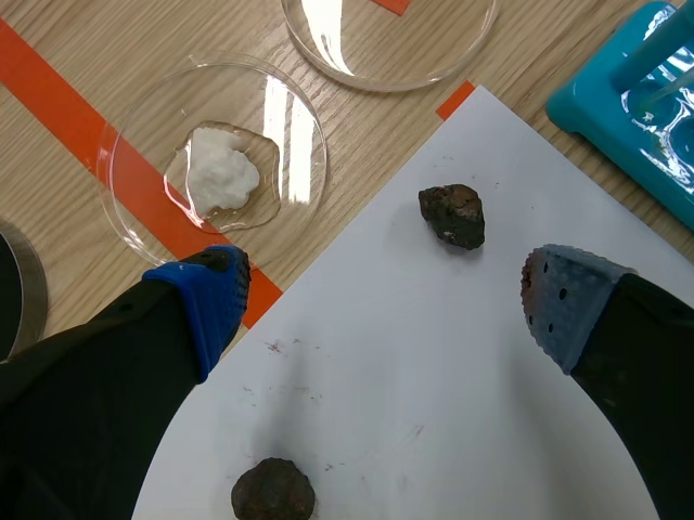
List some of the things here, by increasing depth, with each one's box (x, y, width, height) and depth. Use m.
dark brown rock: [231, 458, 85, 62], 0.145 m
dark brown rock: [419, 184, 66, 66], 0.148 m
white cream blob: [181, 127, 79, 90], 0.159 m
black round container: [0, 220, 48, 141], 0.163 m
white paper sheet: [134, 89, 560, 431], 0.164 m
clear petri dish: [97, 54, 232, 212], 0.175 m
clear petri dish: [282, 0, 218, 92], 0.177 m

